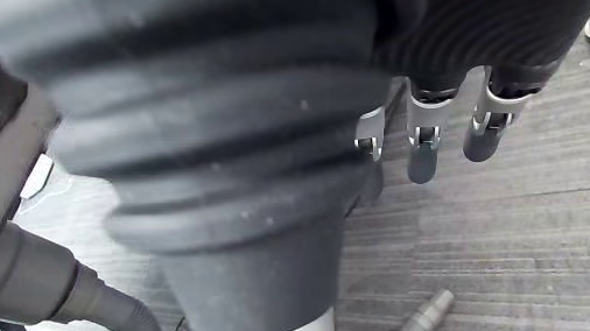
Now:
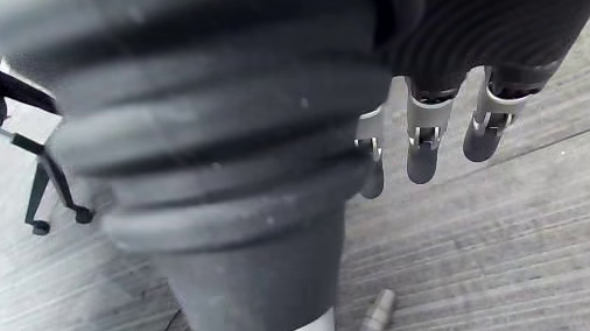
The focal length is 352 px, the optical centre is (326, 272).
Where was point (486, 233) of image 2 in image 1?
[574, 260]
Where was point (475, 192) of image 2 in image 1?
[574, 212]
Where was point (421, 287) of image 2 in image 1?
[484, 297]
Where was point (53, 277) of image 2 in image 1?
hidden
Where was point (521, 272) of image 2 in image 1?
out of view
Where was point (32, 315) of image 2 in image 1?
hidden
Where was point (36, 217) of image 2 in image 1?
hidden
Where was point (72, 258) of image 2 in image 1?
hidden
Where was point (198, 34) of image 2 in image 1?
on the gripper
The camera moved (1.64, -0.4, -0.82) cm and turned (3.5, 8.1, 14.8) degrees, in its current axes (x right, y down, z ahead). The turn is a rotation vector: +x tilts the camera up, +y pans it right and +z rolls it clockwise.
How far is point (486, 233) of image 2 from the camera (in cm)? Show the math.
Match in image 1: (574, 260)
Lens distortion: small
Corrected for the turn = (574, 260) rotated by (-3.5, -8.1, -14.8) degrees = (498, 230)
Disparity in x = 498 - 486 = 12 px
Pixels from centre = 498 - 326 = 172 px
Depth = (focal length · move right - pixels from centre · move ahead) / disparity = (352 · 1.64 - 172 · (-0.82)) / 12 = (577.28 - (-141.04)) / 12 = 718.32 / 12 = 59.9 cm
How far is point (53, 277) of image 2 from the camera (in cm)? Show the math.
Match in image 1: hidden, so can't triangulate
Depth ≈ 121.3 cm
